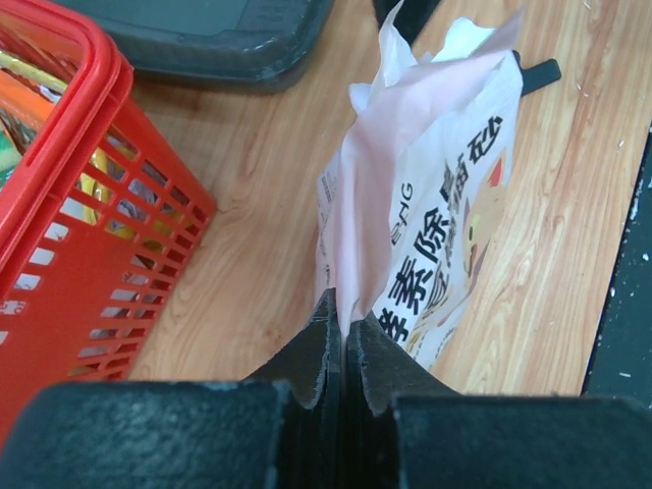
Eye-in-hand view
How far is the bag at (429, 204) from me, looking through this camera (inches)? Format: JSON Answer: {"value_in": 6.1}
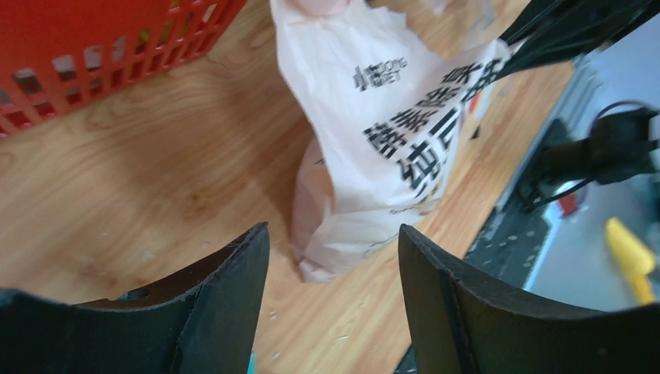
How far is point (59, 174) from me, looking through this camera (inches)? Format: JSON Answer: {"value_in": 9.8}
